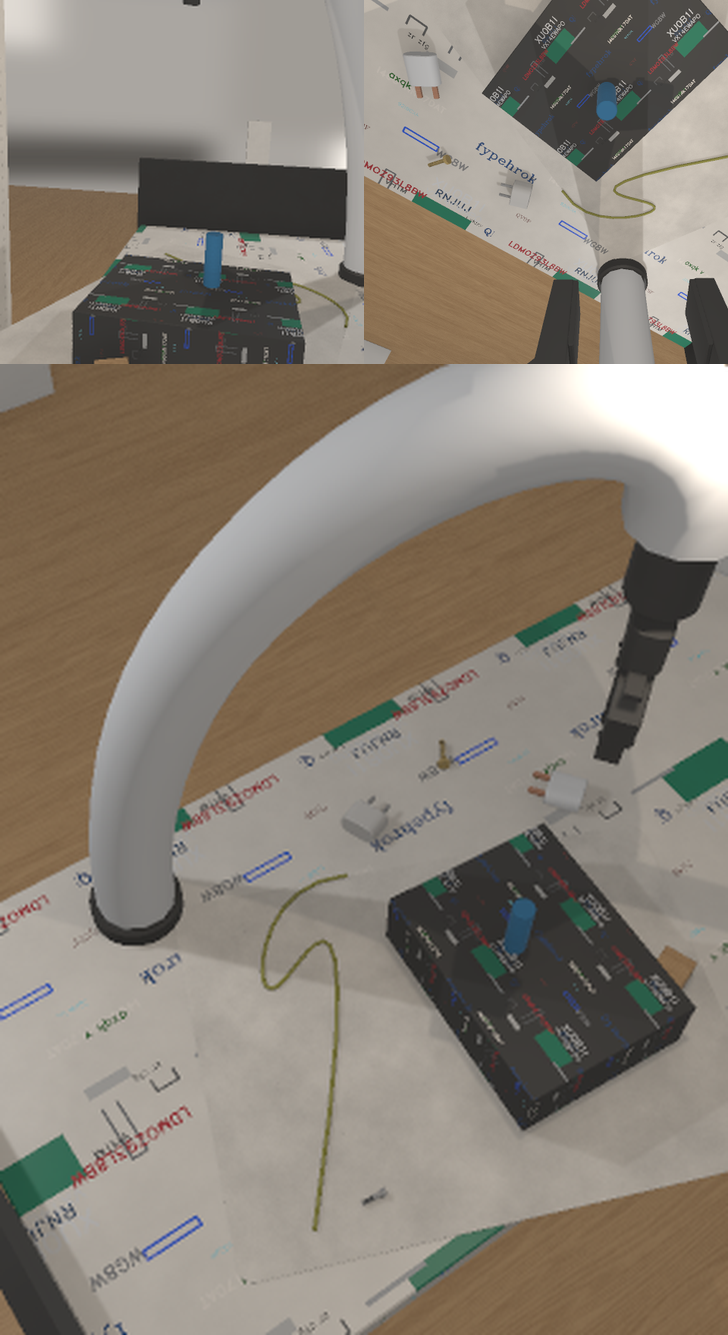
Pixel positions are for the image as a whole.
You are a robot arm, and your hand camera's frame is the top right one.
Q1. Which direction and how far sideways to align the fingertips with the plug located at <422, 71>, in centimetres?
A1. 23.5 cm to the left

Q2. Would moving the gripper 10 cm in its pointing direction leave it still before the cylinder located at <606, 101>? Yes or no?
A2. yes

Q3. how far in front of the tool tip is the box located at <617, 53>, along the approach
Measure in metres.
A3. 0.328 m

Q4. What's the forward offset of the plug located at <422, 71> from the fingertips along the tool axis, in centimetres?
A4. 37.8 cm

